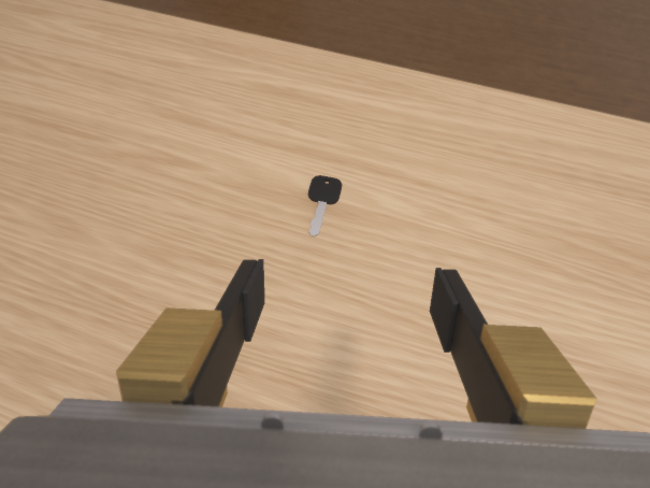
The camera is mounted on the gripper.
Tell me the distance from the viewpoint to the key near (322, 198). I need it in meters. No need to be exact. About 0.31 m from the camera.
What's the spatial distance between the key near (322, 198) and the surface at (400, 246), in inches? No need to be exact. It comes to 3 in.
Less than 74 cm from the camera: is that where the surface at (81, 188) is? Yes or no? Yes
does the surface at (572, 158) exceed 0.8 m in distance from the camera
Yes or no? No
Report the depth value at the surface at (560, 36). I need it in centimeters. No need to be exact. I'd estimate 200 cm.
